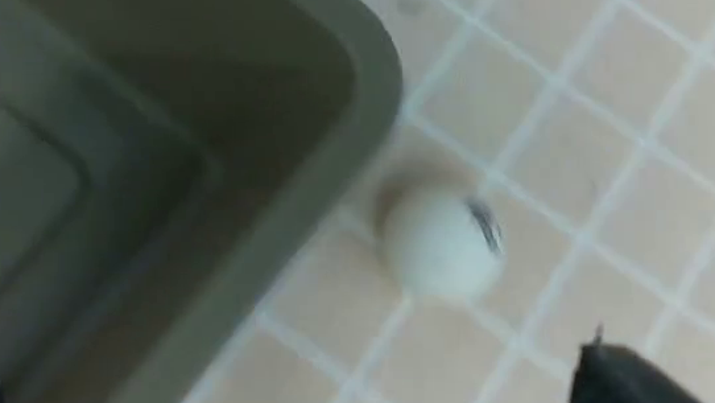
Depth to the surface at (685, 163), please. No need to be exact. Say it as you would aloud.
Forty-six centimetres
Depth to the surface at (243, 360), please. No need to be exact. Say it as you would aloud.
Thirty-nine centimetres
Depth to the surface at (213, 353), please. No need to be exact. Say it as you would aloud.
Thirty centimetres
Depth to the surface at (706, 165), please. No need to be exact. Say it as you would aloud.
Forty-six centimetres
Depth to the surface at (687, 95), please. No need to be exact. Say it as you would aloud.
Forty-seven centimetres
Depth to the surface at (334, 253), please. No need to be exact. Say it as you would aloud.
Forty-one centimetres
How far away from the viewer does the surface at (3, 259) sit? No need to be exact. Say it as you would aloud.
Thirty-eight centimetres
